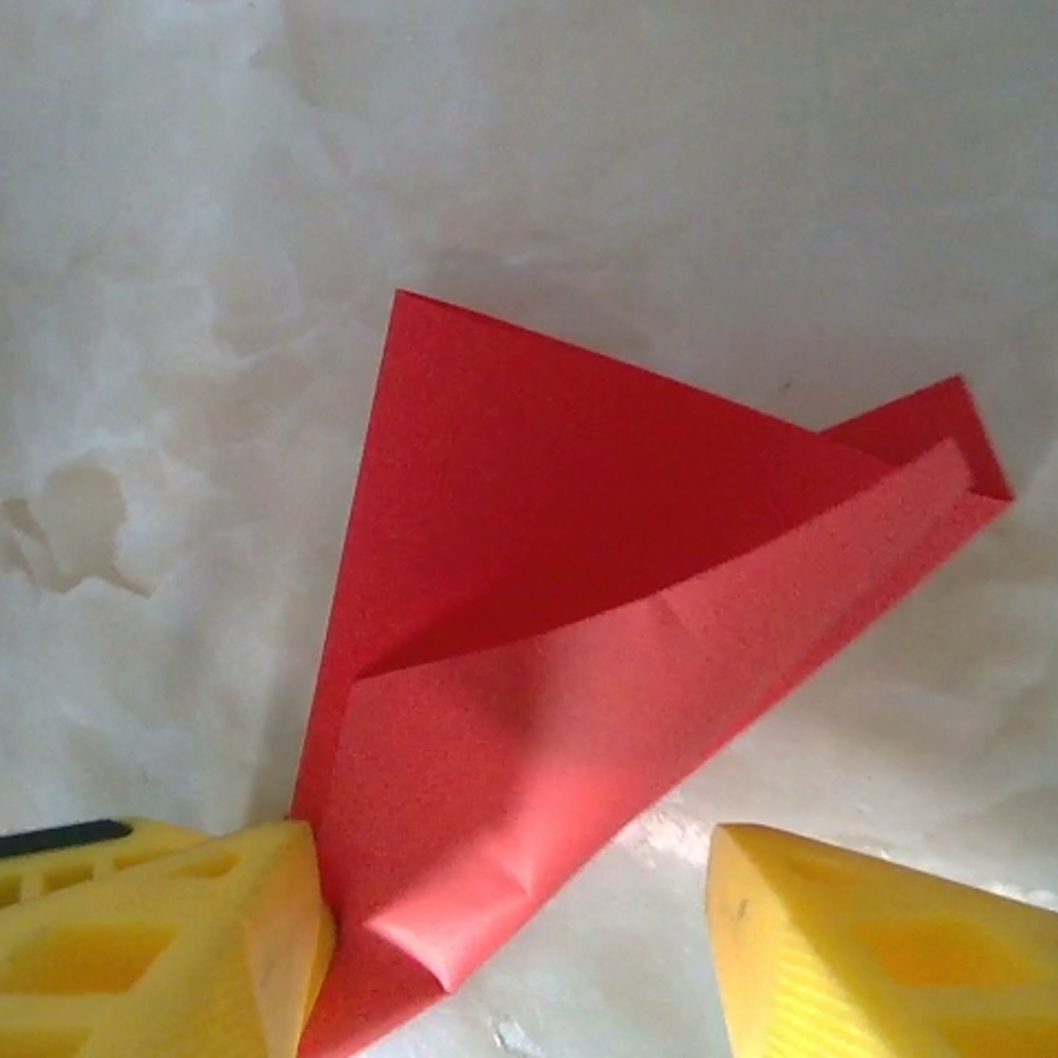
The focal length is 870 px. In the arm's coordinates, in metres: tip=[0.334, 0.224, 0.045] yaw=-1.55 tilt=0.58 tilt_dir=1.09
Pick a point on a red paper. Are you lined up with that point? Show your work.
Red paper: at (602, 556)
Spot straight below the gripper: (623, 762)
Gap right in the picture: about -0.003 m
Gap up in the picture: about 0.028 m
Picture right, in the arm's axes = (cos(yaw), sin(yaw)) = (cos(-1.55), sin(-1.55)) = (0.021, -1.000)
Picture up, in the arm's axes = (-sin(yaw), cos(yaw)) = (1.000, 0.021)
Move = gap right * picture right + gap up * picture up = -0.003 * (0.021, -1.000) + 0.028 * (1.000, 0.021) = (0.028, 0.004) m
New position = tip + move = (0.334, 0.224) + (0.028, 0.004) = (0.362, 0.228) m
Distance to move = sqrt(0.028^2 + 0.004^2) = 0.028 m
Lined up (within 0.02 m)? 0.028 >= 0.02, so no
